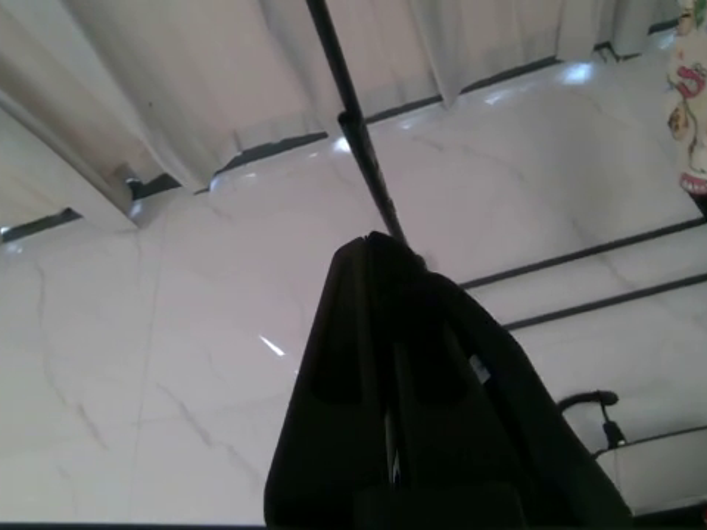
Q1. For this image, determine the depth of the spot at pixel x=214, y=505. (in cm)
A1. Maybe 119.2 centimeters.

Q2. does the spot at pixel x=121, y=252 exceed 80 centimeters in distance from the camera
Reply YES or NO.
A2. YES.

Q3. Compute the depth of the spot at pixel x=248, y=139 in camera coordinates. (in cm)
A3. It's about 174.1 centimeters away.

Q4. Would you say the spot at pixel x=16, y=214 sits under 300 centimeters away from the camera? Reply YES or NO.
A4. YES.

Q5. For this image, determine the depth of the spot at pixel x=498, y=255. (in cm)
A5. Close to 131.7 centimeters.

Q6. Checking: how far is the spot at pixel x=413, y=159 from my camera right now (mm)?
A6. I'd estimate 1569 millimeters.

